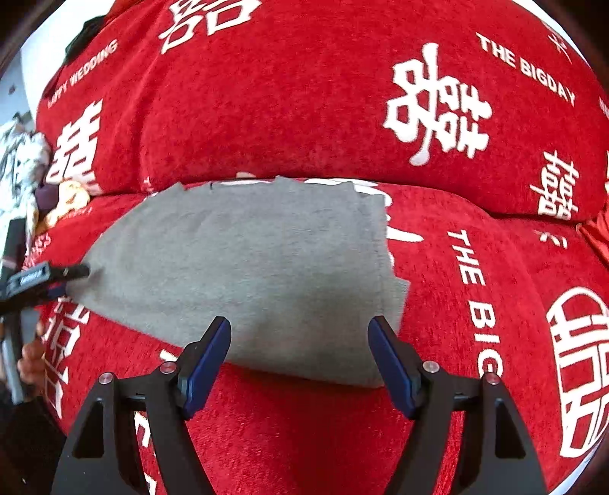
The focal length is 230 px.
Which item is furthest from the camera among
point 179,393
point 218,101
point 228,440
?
point 218,101

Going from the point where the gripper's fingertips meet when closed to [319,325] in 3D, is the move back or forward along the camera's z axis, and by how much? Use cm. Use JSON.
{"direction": "forward", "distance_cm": 4.9}

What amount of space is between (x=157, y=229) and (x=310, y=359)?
277 millimetres

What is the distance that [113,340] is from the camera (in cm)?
17.8

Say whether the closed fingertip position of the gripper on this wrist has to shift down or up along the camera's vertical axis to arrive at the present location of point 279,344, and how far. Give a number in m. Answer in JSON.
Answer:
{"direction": "down", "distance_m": 0.028}

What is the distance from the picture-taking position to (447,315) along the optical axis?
181 mm

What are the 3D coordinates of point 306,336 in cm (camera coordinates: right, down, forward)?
(0.6, 5.8, 17.4)

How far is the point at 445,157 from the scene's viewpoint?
0.289 meters

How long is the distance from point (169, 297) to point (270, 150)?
0.879ft

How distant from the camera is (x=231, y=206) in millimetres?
325

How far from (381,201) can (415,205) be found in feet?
0.262

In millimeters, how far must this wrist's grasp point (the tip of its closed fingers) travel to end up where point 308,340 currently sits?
49

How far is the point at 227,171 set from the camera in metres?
0.399

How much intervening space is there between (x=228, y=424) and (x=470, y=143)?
0.459 meters

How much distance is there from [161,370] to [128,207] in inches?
21.19

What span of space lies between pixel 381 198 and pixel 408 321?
0.168 meters

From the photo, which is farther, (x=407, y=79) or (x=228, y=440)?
(x=407, y=79)

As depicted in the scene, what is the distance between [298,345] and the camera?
0.169 metres

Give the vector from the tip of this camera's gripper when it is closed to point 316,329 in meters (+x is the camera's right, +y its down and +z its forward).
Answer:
(0.013, 0.017, 0.047)

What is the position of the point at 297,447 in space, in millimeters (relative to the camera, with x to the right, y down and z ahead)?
(-1, 124, 119)

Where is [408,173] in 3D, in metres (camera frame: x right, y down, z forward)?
(0.180, -0.142, 0.335)

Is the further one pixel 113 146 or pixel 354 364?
pixel 113 146

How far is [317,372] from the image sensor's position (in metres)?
0.154

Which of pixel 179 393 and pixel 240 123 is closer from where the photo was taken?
pixel 179 393

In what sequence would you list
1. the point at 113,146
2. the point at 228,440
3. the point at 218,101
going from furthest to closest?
the point at 113,146, the point at 218,101, the point at 228,440

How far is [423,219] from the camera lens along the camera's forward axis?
288 millimetres

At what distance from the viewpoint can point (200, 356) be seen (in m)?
0.079
